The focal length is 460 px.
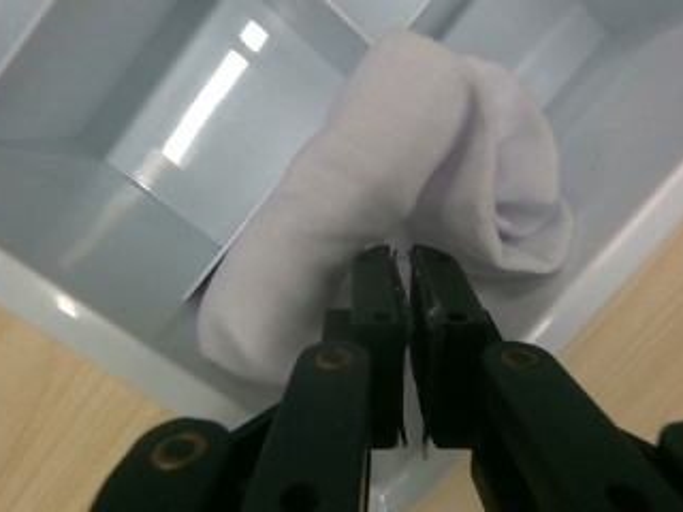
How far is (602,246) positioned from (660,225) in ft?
0.04

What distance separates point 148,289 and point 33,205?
29 mm

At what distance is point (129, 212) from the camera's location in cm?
13.4

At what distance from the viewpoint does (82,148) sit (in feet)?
0.49

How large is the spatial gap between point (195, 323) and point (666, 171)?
0.11m

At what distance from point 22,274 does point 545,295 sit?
10.1 cm

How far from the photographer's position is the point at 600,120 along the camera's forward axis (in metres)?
0.12

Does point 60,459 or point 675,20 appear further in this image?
point 60,459

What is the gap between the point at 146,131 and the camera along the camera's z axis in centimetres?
15.4

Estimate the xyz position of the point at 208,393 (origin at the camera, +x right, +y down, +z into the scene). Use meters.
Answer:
(-0.026, 0.027, 0.092)

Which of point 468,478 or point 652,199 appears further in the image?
point 468,478

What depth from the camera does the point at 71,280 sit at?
89 mm

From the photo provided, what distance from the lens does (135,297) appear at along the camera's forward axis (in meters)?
0.10

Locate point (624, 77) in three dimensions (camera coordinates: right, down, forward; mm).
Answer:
(81, -51, 129)

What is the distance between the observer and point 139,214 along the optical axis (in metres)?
0.14

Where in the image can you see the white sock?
[406, 203]

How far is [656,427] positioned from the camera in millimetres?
202

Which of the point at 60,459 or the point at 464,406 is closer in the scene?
the point at 464,406
